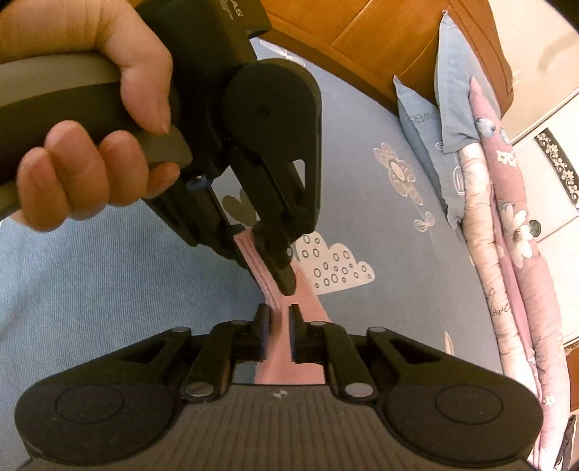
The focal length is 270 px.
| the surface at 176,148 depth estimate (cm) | 10.0 |
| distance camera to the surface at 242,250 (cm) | 16.2 |
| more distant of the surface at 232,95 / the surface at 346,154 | surface at 346,154 |
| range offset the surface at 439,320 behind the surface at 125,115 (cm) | 28.9 |
